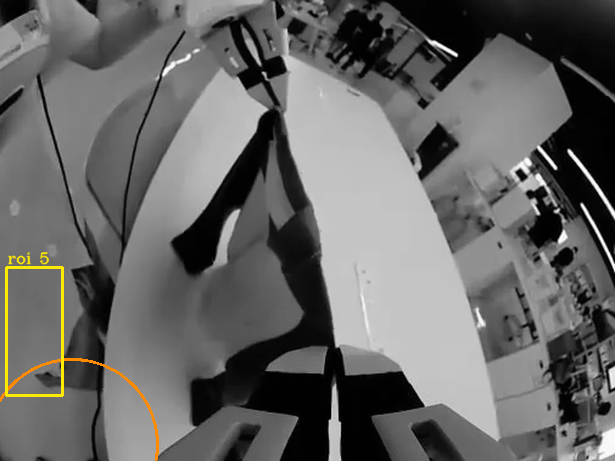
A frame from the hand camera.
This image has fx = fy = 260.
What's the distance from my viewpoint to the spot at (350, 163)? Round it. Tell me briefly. 1.0 m, roughly.
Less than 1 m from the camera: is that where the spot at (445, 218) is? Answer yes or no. No
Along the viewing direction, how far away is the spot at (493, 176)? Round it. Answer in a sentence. I'd estimate 2.1 m.
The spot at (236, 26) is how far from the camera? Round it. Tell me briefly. 0.2 m from the camera.
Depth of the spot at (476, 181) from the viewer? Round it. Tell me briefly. Looks like 2.3 m.
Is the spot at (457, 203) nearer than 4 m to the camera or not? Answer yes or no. Yes
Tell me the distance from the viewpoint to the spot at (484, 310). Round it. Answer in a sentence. It's 2.5 m away.
